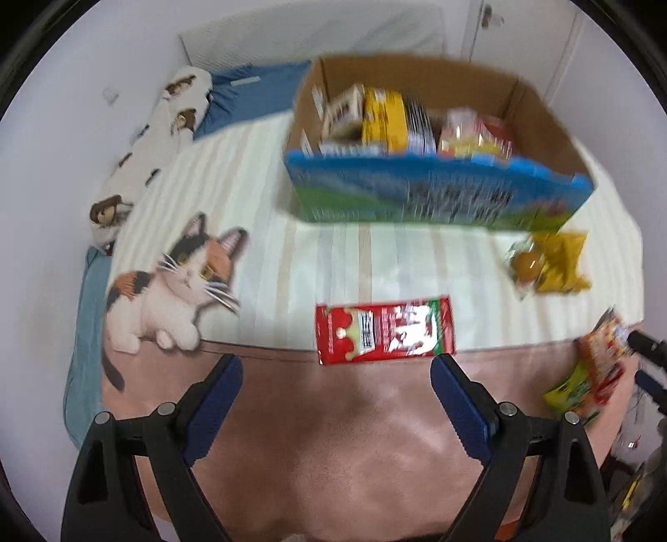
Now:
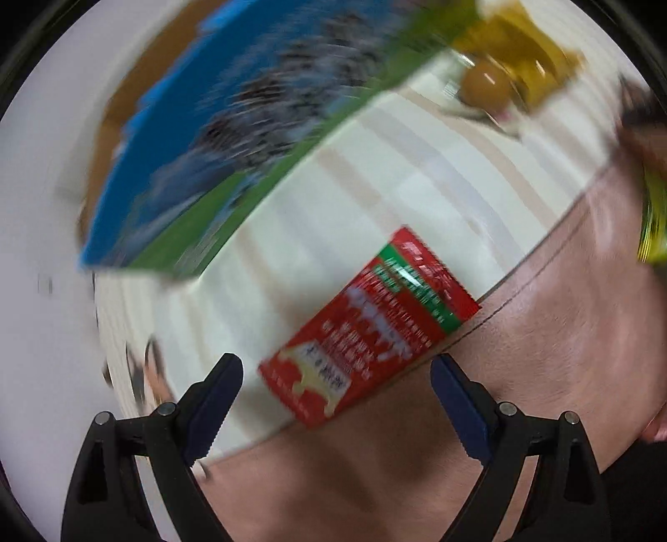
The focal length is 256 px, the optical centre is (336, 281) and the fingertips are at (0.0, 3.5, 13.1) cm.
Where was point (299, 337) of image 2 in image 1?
[365, 307]
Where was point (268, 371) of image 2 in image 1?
[329, 312]
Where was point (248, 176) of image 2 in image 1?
[398, 209]
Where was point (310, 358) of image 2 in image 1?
[362, 321]
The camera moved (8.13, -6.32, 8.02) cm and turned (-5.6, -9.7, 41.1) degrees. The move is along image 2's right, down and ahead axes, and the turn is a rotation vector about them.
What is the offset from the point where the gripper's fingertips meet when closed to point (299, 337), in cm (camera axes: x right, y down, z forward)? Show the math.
In image 1: (365, 307)
Lens distortion: small
Corrected for the turn = (365, 307) rotated by (5.6, 9.7, -41.1) degrees = (408, 243)
Disparity in x = 408 − 299 = 109 px
Pixels from centre = 408 − 336 = 72 px
Depth = (focal length × move right − pixels from centre × move ahead) / disparity = (256 × 8.13 − 72 × 8.02) / 109 = (2081.28 − 577.44) / 109 = 1503.84 / 109 = 13.8 cm
Right of the camera = (x − centre x) × depth / focal length = (299 − 336) × 13.8 / 256 = -2.0 cm
Down from the camera = (y − centre y) × depth / focal length = (337 − 281) × 13.8 / 256 = 3.0 cm
From the fingertips = (right, down, depth) − fingertips = (-2.0, 3.0, 13.8) − (0.0, 3.5, 13.1) = (-2.0, -0.5, 0.7) cm
Between the fingers? maybe
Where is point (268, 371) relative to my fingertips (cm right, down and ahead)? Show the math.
In image 1: (329, 312)
Lens distortion: small
Corrected for the turn = (329, 312) rotated by (5.6, 9.7, -41.1) degrees = (383, 271)
Disparity in x = 383 − 268 = 115 px
Pixels from centre = 383 − 336 = 47 px
Depth = (focal length × move right − pixels from centre × move ahead) / disparity = (256 × 8.13 − 47 × 8.02) / 115 = (2081.28 − 376.94) / 115 = 1704.34 / 115 = 14.8 cm
Right of the camera ≈ -4.2 cm
Down from the camera ≈ 5.5 cm
From the fingertips = (right, down, depth) − fingertips = (-4.2, 5.5, 14.8) − (0.0, 3.5, 13.1) = (-4.2, 2.0, 1.7) cm
Between the fingers? no
